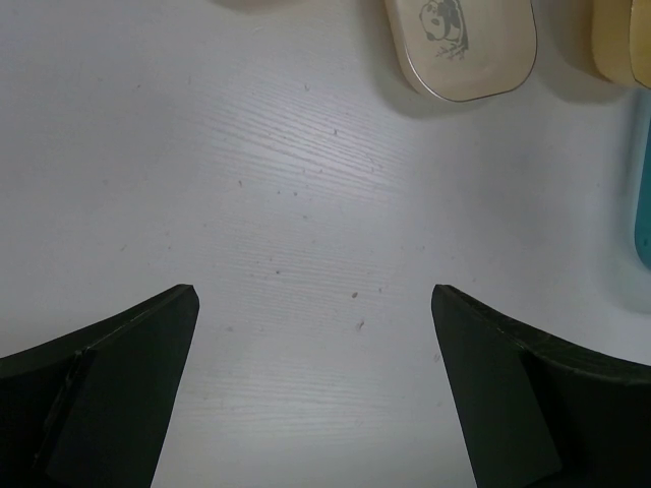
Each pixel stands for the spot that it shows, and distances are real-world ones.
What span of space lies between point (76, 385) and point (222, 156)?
0.759ft

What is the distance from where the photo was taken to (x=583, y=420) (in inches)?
2.50

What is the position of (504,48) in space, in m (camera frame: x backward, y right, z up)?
(-0.379, 0.169, 0.194)

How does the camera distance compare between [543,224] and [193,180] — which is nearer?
[193,180]

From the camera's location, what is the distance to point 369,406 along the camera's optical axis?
1.143 ft

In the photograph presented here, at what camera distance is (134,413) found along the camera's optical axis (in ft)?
0.340

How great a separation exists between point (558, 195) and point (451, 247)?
0.152 m

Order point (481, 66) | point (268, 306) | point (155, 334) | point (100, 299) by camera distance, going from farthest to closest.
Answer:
point (481, 66)
point (268, 306)
point (100, 299)
point (155, 334)

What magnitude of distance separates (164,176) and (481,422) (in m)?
0.249

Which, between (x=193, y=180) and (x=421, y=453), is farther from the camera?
(x=421, y=453)

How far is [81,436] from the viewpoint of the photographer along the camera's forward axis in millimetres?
81

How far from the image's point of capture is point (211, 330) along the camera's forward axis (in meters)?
0.293

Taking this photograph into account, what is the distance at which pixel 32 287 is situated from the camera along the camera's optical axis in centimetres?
25.0

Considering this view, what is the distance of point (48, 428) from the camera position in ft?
0.235

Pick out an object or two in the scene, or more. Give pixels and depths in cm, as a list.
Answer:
- matte white tabletop (306, 183): 31.4 cm

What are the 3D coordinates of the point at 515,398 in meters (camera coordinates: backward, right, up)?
(-0.086, 0.041, -0.032)

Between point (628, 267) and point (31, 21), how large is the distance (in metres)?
0.611

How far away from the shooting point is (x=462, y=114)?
1.206 feet
